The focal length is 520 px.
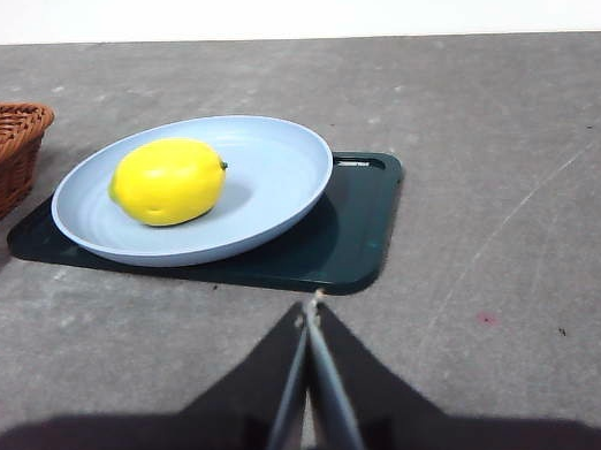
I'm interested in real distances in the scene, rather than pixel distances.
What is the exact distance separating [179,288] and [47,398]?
0.092 m

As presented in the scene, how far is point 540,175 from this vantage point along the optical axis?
1.292ft

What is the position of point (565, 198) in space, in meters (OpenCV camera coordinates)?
(0.188, -0.019, 0.366)

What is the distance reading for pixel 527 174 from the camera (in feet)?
1.302

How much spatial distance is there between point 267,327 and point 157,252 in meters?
0.078

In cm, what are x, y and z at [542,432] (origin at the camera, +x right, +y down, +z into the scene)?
(2.6, 2.2, 5.6)

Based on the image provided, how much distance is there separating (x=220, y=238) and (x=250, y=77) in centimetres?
34.4

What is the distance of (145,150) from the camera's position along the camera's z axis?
35.3cm

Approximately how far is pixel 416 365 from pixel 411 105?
329 millimetres

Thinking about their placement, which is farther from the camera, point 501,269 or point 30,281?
point 30,281

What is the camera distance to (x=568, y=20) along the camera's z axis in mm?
667

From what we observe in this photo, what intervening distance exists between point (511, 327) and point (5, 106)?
1.395ft

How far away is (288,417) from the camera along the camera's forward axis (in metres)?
0.093

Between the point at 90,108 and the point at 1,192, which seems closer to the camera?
the point at 1,192

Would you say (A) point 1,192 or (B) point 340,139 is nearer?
(A) point 1,192

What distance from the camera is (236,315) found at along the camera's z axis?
302 mm

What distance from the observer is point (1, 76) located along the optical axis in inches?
28.46

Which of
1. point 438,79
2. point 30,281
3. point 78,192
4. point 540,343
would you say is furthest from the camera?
point 438,79

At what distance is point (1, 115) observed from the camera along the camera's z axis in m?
0.444

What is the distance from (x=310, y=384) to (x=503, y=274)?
0.739ft

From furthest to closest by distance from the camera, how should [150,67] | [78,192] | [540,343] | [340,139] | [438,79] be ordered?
[150,67] → [438,79] → [340,139] → [78,192] → [540,343]

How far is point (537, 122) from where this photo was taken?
465mm

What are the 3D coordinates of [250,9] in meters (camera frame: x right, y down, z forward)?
(-0.073, -0.314, 0.754)
